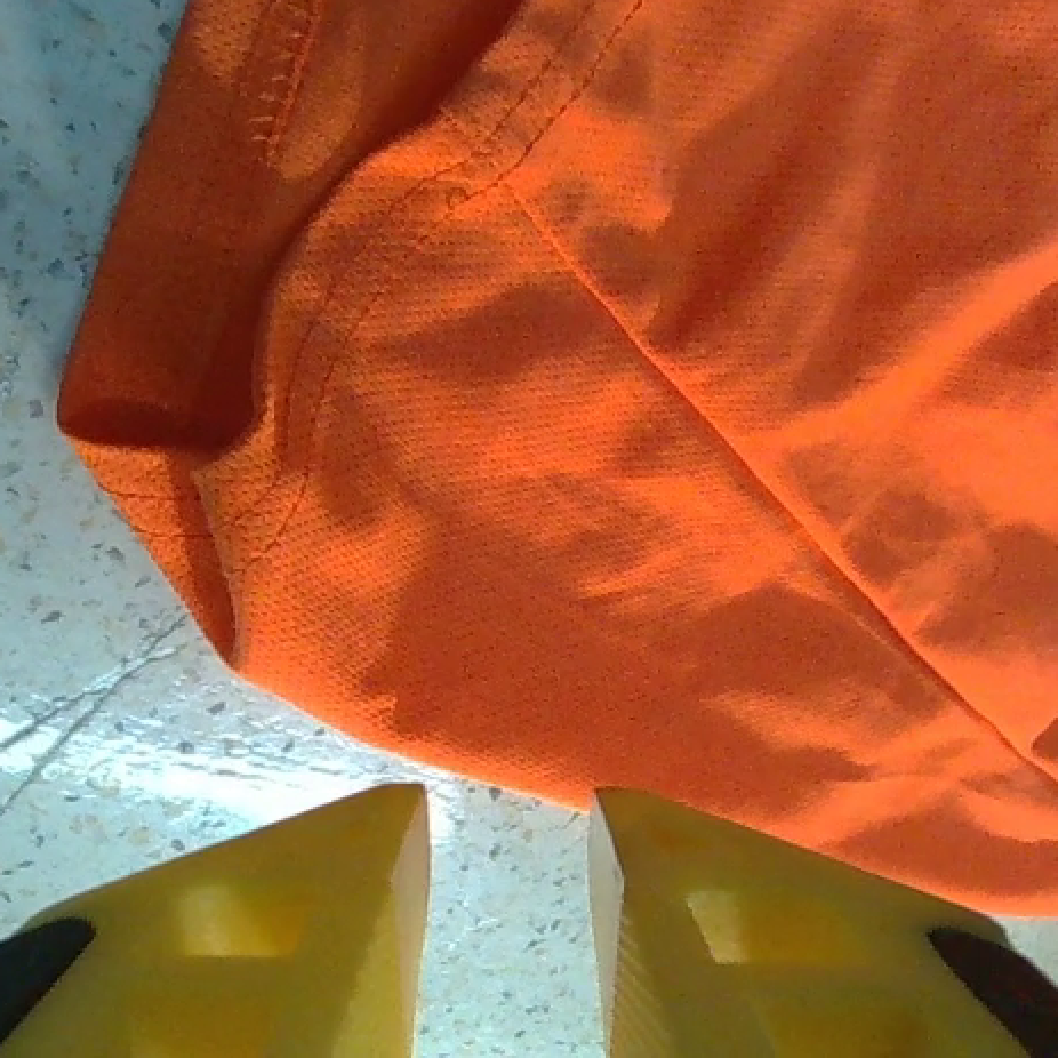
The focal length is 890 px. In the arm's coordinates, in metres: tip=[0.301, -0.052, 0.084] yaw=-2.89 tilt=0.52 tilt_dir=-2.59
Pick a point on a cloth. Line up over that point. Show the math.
Cloth: pixel (666, 378)
Going straight down, the gripper lands at: (337, 623)
Offset right in the picture ~ 0.071 m
Offset up in the picture ~ 0.030 m
Picture right, in the arm's axes = (cos(yaw), sin(yaw)) = (cos(-2.89), sin(-2.89)) = (-0.969, -0.249)
Picture up, in the arm's axes = (-sin(yaw), cos(yaw)) = (0.249, -0.969)
Move = offset right * picture right + offset up * picture up = 0.071 * (-0.969, -0.249) + 0.030 * (0.249, -0.969) = (-0.061, -0.047) m
Target = tip + move = (0.301, -0.052) + (-0.061, -0.047) = (0.240, -0.099) m
Length of the move = sqrt((-0.061)**2 + (-0.047)**2) = 0.077 m
Lined up before the move (within 0.02 m)? 0.077 >= 0.02, so no
